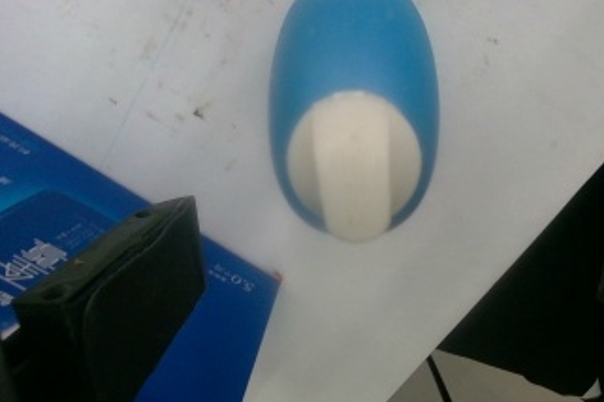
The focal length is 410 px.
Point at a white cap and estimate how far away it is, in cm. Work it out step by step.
Location: (354, 149)
Edges: (306, 113), (400, 207)
Size in the image = √((400 − 306)² + (207 − 113)²) = 133 px
Physical size ≈ 3.2 cm
Distance = focal length × physical size ÷ size in the image = 410 × 3.2 ÷ 133 = 9.9 cm
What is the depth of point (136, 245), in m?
0.07
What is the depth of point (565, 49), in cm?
27.2
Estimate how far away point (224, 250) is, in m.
0.31
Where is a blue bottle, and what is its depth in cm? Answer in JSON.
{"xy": [354, 117], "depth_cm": 9.6}
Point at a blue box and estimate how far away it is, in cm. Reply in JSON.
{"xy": [42, 203], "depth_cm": 23.3}
